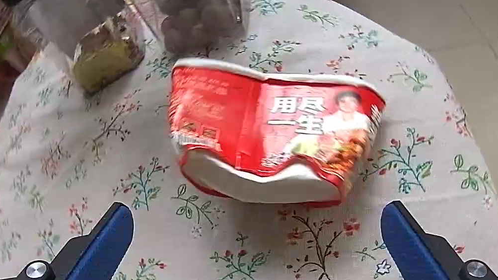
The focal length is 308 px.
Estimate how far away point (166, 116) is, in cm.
26.3
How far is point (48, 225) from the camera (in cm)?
24.0
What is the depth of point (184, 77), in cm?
19.6
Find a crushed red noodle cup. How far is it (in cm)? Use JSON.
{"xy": [276, 132], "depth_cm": 16.9}
